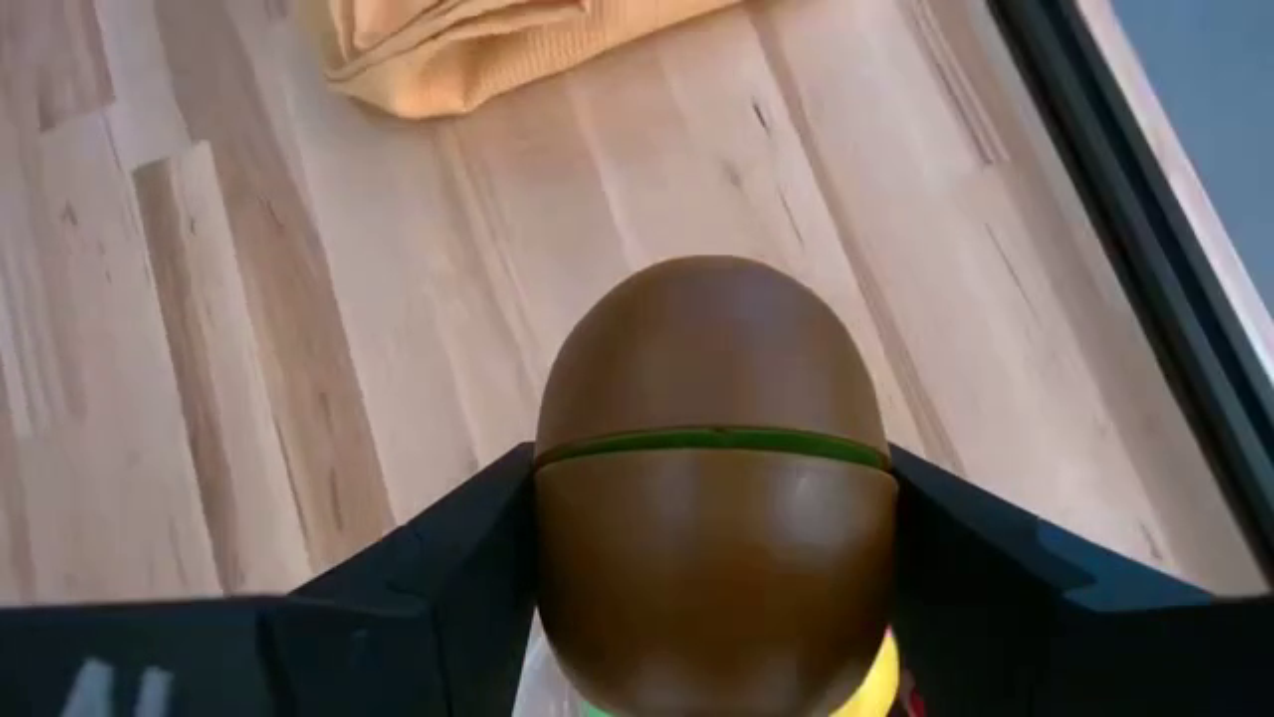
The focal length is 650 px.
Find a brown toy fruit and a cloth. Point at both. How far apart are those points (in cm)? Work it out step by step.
Brown toy fruit: pixel (719, 490), depth: about 7.5 cm
Cloth: pixel (423, 56), depth: about 27.5 cm
Gap in the image plane: about 18.0 cm
Depth gap = 27.5 - 7.5 = 20.0 cm
Straight-line distance = sqrt(gap in the image plane^2 + depth gap^2) = sqrt(18.0^2 + 20.0^2) = 26.9 cm
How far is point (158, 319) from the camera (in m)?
0.313
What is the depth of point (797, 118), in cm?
28.5
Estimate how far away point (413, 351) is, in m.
0.294
